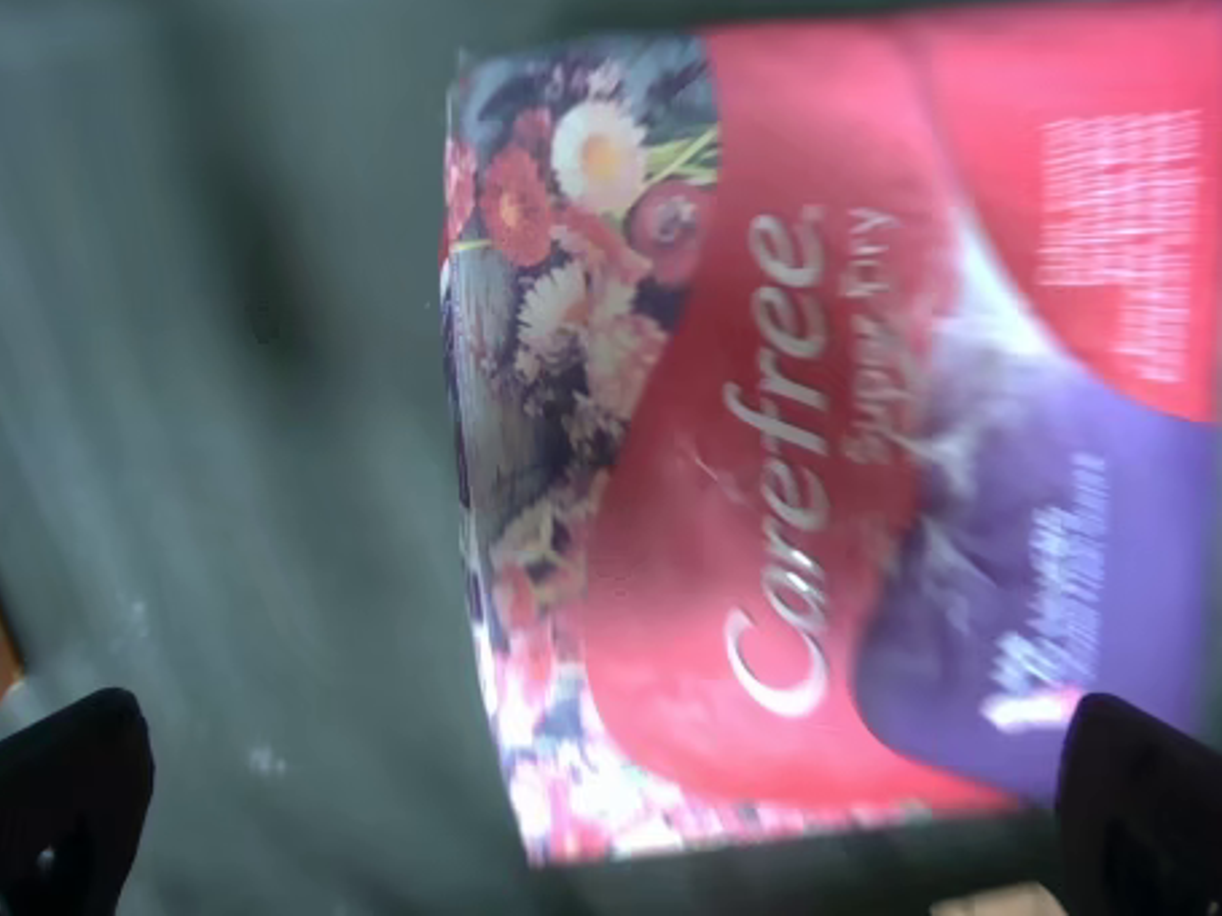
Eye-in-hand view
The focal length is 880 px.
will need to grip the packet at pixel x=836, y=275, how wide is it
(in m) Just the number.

0.109

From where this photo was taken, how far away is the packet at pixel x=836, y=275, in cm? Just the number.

11.8

